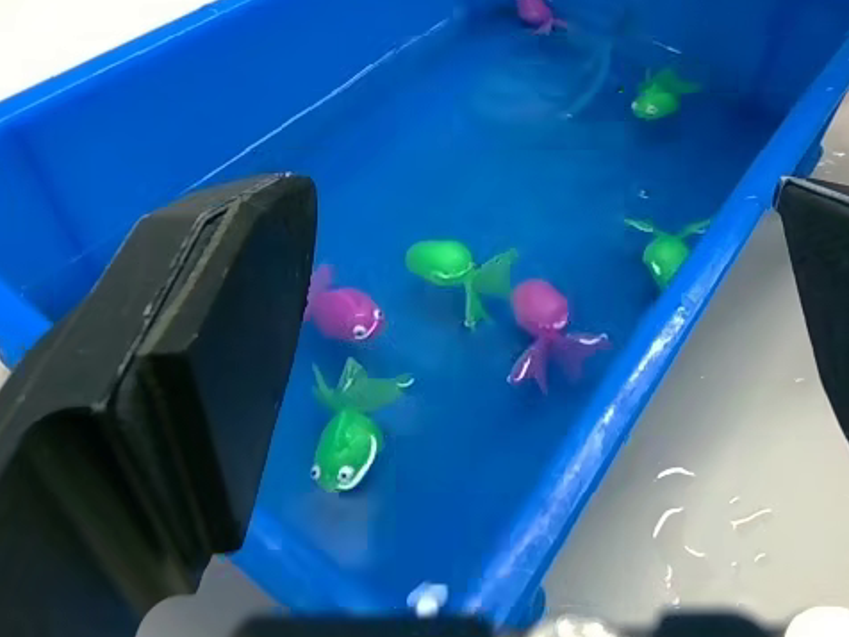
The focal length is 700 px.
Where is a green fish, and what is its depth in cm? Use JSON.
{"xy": [350, 445], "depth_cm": 19.1}
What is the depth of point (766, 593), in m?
0.18
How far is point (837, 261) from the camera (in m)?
0.08
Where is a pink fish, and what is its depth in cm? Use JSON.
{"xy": [539, 306], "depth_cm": 22.3}
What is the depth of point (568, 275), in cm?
24.4
